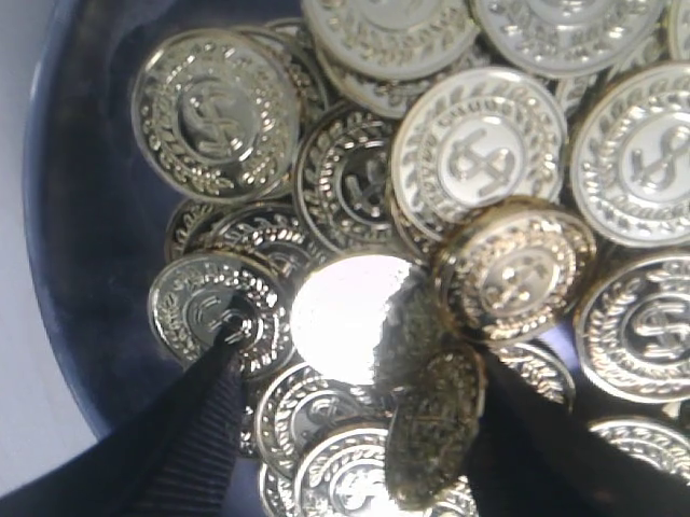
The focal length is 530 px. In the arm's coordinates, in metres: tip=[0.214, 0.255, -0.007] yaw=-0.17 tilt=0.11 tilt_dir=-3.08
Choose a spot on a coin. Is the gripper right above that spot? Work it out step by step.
Coin: pixel (217, 107)
Where the gripper would land: (350, 386)
Offset right in the image: about -0.029 m
Offset up in the image: about 0.060 m
Image right, in the arm's axes = (cos(yaw), sin(yaw)) = (cos(-0.17), sin(-0.17)) = (0.986, -0.169)
Image up, in the arm's axes = (-sin(yaw), cos(yaw)) = (0.169, 0.986)
Move = offset right * image right + offset up * image up = -0.029 * (0.986, -0.169) + 0.060 * (0.169, 0.986) = (-0.018, 0.064) m
Goal = tip + move = (0.214, 0.255) + (-0.018, 0.064) = (0.196, 0.319) m
Distance to move = sqrt((-0.018)^2 + 0.064^2) = 0.066 m
Lined up (within 0.02 m)? 0.066 >= 0.02, so no
